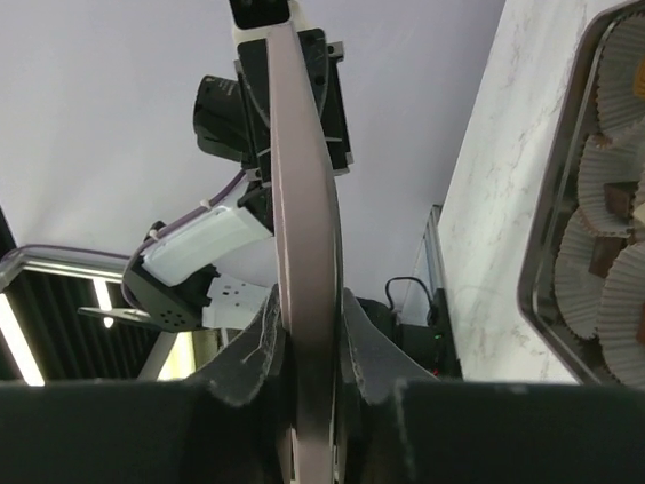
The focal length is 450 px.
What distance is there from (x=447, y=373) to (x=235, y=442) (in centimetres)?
58.5

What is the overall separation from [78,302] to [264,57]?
3.634 meters

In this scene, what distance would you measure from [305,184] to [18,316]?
134.09 inches

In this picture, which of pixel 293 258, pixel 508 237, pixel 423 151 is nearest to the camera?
pixel 293 258

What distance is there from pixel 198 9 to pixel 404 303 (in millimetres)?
709

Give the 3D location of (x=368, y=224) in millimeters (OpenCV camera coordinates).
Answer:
(94, -35, 911)

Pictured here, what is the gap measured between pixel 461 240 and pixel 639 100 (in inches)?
16.10

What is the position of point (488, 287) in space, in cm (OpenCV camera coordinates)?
(18.9, 5.2, 50.8)

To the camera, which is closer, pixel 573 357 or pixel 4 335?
pixel 573 357

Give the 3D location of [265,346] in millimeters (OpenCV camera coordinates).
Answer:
(-12, 22, 93)

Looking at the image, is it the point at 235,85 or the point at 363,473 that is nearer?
the point at 363,473

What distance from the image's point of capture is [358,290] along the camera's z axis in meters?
1.025

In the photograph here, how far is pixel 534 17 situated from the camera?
473 mm

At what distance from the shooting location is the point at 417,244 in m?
0.928

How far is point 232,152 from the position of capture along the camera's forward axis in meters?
0.425

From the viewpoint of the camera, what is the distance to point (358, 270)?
98.8cm

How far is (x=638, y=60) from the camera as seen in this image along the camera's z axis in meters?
0.240

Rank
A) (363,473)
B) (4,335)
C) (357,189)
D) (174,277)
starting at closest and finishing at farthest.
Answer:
(363,473)
(174,277)
(357,189)
(4,335)

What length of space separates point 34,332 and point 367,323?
3.535 meters

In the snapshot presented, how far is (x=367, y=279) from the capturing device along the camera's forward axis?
1003mm

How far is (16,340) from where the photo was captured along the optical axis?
278.9 centimetres

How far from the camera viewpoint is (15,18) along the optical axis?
2.361 ft

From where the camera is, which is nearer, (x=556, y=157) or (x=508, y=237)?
(x=556, y=157)
